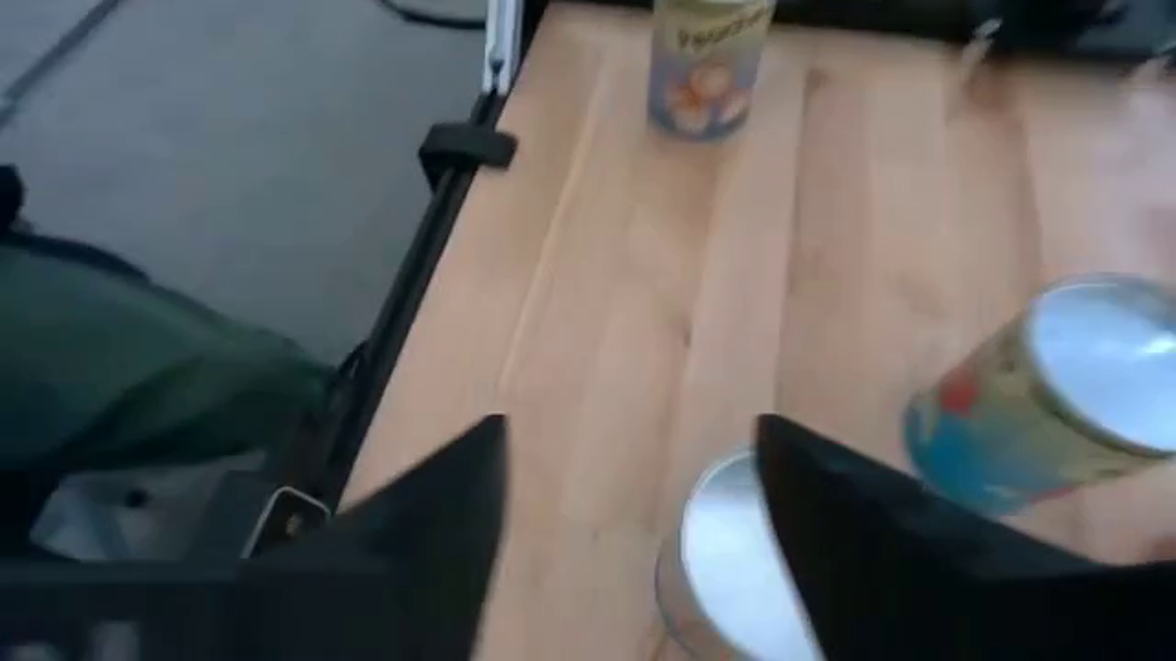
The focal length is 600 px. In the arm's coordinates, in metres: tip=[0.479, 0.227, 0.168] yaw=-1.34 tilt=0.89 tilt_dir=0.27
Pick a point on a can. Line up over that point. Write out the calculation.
Can: at (1048, 415)
Going straight down, the gripper lands at: (629, 584)
Error right in the image ≈ 0.142 m
Error up in the image ≈ 0.041 m
Image right, in the arm's axes = (cos(yaw), sin(yaw)) = (cos(-1.34), sin(-1.34)) = (0.229, -0.973)
Image up, in the arm's axes = (-sin(yaw), cos(yaw)) = (0.973, 0.229)
Move = error right * image right + error up * image up = 0.142 * (0.229, -0.973) + 0.041 * (0.973, 0.229) = (0.072, -0.129) m
New position = tip + move = (0.479, 0.227) + (0.072, -0.129) = (0.551, 0.098) m
Length of the move = sqrt(0.072^2 + (-0.129)^2) = 0.148 m
Lined up to begin with (within 0.02 m)? 0.148 >= 0.02, so no
